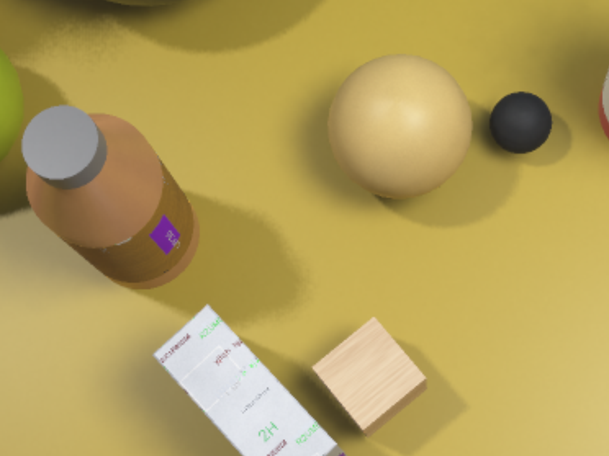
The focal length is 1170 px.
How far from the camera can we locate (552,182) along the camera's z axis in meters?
0.56

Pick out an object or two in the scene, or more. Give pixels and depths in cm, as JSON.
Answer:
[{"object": "ball", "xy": [521, 123], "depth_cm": 54.4}, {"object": "bottle", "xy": [108, 196], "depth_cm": 47.1}]

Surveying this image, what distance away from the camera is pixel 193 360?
490mm

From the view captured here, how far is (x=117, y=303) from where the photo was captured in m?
0.57

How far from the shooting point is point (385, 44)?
0.59 m

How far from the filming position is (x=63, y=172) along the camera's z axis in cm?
44.8

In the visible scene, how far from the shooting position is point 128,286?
1.868 ft

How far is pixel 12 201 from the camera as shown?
593mm

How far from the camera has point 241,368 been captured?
48.7 cm
